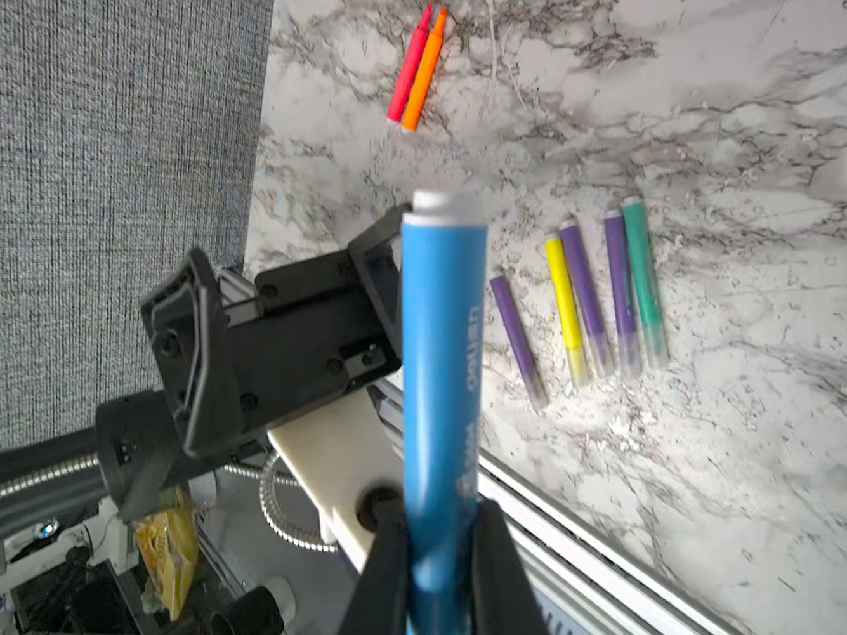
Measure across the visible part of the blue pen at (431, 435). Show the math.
Physical span ~ 1.3 cm
Edges: (404, 435), (478, 435)
Apparent span = 478 - 404 = 74 px
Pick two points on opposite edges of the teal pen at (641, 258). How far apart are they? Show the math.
Physical span ~ 13.2 cm
Edges: (631, 197), (659, 366)
Apparent span = sqrt((659 - 631)**2 + (366 - 197)**2) = 171 px
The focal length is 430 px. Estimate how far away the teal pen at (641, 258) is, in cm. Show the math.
Distance from the camera = focal length * physical span / apparent span = 430 * 13.2 / 171 = 33.2 cm
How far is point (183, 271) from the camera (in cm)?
14.3
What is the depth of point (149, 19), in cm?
57.6
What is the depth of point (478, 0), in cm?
42.5
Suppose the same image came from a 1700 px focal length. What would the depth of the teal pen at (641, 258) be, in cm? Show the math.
Distance from the camera = focal length * physical span / apparent span = 1700 * 13.2 / 171 = 131.2 cm
